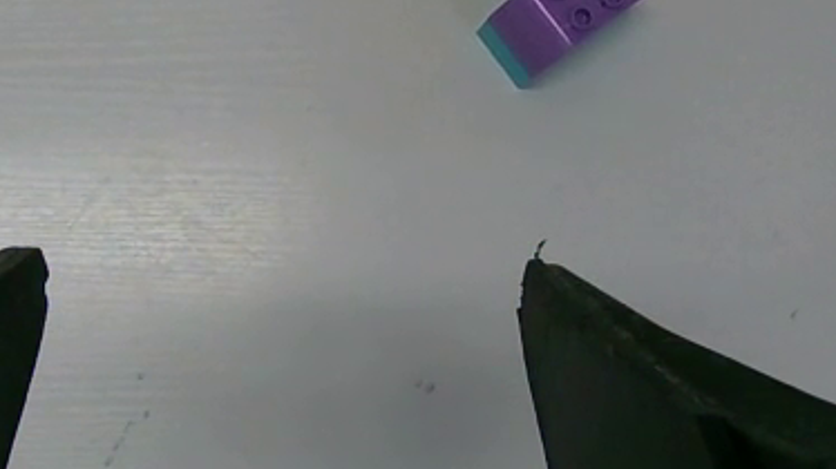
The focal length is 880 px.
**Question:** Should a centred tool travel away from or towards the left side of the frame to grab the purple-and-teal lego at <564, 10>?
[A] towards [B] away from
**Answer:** [B]

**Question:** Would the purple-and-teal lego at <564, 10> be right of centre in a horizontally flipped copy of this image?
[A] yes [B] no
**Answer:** [B]

